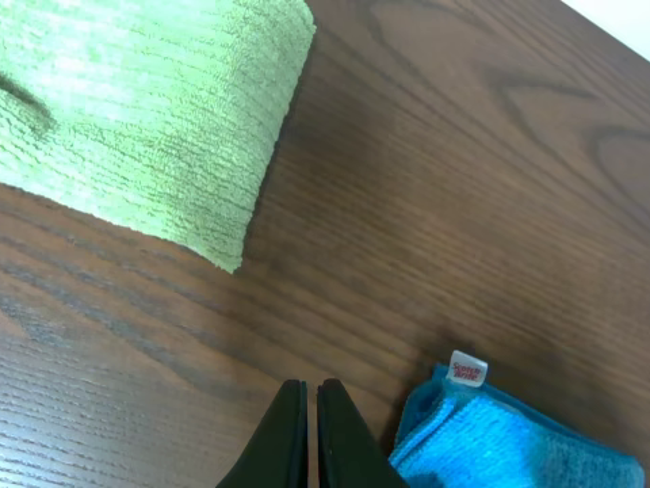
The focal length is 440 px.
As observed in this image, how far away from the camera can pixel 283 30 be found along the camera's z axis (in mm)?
208

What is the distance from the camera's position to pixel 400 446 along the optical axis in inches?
8.67

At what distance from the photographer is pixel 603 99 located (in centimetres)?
35.2

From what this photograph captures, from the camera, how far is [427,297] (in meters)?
0.265

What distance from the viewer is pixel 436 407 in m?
0.218

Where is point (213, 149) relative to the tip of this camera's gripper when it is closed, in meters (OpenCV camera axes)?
(-0.042, -0.074, 0.089)

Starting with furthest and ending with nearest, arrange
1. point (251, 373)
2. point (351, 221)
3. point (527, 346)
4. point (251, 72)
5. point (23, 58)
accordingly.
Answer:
1. point (527, 346)
2. point (351, 221)
3. point (251, 373)
4. point (251, 72)
5. point (23, 58)

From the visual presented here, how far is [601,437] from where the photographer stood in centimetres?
29.9

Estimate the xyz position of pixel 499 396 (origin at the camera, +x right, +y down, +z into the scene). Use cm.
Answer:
(10.5, 9.2, 27.0)

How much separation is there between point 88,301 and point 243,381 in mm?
82

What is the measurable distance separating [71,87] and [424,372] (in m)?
0.225

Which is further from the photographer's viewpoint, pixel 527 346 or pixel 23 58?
pixel 527 346

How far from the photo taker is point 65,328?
0.629 feet

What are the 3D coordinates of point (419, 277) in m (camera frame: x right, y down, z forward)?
(0.055, 0.020, 0.265)

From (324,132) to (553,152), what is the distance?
0.177m

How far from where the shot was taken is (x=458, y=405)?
0.206 m

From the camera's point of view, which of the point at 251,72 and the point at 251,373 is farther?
the point at 251,373

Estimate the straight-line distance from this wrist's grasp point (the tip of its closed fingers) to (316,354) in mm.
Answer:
141

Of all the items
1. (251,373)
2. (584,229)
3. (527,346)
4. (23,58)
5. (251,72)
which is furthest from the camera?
(584,229)

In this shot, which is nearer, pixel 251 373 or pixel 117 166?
pixel 117 166

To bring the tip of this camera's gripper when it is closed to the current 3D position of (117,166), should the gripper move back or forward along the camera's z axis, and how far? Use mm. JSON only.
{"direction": "forward", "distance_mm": 72}

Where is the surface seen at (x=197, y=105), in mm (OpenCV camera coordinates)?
(-53, -58, 180)

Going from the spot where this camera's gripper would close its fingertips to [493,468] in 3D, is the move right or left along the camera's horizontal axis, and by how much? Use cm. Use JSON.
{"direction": "right", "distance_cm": 8.4}

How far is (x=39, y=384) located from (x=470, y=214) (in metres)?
0.253

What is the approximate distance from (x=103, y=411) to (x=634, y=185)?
0.394 m

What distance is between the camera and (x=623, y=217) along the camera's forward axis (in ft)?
1.114

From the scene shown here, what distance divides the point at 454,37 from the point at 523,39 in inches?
2.51
